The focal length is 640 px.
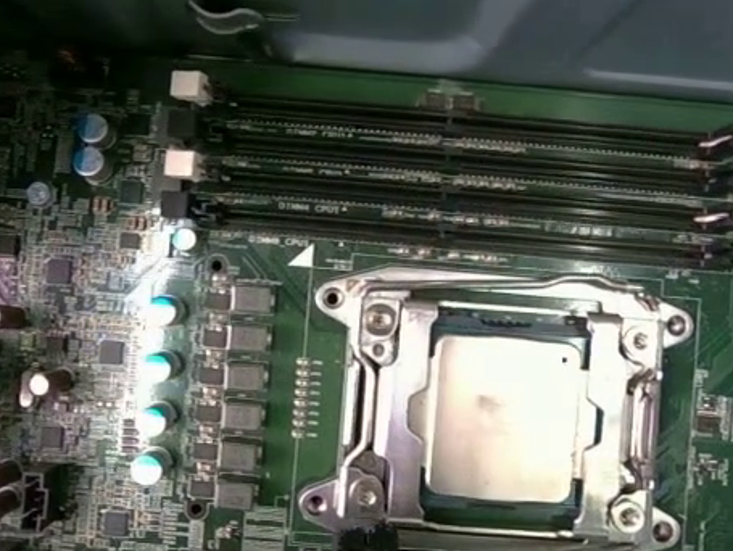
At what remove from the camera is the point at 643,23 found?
147 mm

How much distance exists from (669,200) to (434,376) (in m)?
0.08

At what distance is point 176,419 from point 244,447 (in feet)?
0.07

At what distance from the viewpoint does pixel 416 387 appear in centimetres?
16.7

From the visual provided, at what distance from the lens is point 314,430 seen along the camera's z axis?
17.1cm

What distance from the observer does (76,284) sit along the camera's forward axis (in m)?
0.17

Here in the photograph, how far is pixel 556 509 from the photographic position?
17.2 cm

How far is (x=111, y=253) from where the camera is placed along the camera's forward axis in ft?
0.56

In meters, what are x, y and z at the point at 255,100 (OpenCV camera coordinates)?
(-0.030, -0.047, 0.170)

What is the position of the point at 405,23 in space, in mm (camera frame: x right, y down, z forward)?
(9, -62, 158)

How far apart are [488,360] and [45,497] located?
0.389 feet

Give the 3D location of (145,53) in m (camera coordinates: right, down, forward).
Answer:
(-0.061, -0.062, 0.174)

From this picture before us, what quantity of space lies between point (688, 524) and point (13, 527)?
0.602 feet

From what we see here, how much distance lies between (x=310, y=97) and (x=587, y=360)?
0.334 feet

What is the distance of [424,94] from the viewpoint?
177mm

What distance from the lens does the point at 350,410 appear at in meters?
0.17

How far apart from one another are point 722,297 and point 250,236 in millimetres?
131

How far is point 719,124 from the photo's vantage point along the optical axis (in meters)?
0.18
